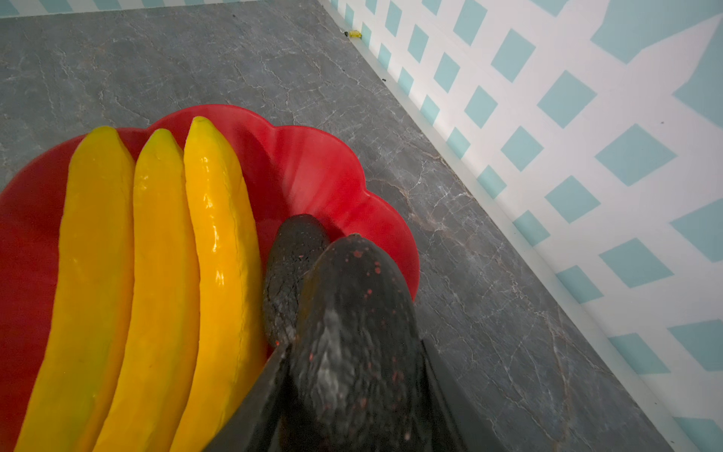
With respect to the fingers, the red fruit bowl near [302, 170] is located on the left.
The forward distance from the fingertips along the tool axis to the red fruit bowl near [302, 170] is 13.7 centimeters.
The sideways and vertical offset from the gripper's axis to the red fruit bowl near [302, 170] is 4.0 centimeters to the left and 2.6 centimeters up.
